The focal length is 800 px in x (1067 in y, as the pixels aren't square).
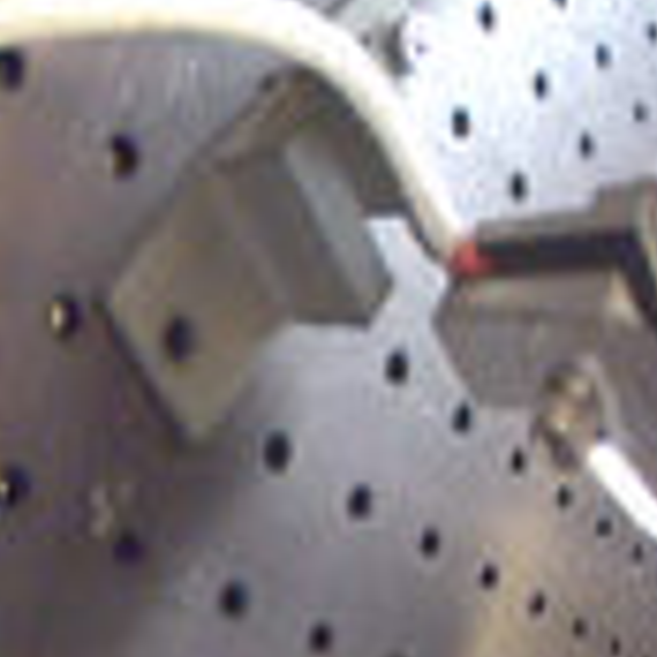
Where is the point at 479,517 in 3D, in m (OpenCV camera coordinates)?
(0.039, 0.036, 0.199)

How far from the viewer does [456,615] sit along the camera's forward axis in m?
0.196

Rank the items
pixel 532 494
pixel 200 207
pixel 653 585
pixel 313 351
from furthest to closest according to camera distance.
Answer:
pixel 653 585
pixel 532 494
pixel 313 351
pixel 200 207

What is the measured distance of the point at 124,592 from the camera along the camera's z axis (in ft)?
0.464

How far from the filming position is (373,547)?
177 mm

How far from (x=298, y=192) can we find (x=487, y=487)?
94 millimetres

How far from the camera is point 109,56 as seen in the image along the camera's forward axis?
13.5cm

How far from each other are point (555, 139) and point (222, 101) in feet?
0.342

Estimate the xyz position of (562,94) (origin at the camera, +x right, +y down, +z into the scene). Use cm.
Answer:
(6.6, -4.9, 21.4)

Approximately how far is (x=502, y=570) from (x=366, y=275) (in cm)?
9.6

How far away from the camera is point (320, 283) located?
0.474ft

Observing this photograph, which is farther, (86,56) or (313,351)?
(313,351)

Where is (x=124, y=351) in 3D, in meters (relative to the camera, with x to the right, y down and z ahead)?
(-0.037, 0.003, 0.140)

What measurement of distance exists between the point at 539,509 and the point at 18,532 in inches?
5.56

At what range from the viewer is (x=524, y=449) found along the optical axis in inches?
8.35

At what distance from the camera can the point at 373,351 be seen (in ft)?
0.575

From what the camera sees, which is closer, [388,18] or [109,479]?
[109,479]

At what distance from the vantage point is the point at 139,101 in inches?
5.49

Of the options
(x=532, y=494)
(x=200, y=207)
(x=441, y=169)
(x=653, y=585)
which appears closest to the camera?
(x=200, y=207)

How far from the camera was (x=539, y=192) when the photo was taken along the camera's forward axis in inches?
8.22

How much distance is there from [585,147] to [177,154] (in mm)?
135

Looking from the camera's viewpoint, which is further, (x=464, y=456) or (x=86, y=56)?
(x=464, y=456)

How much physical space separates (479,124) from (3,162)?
0.381ft
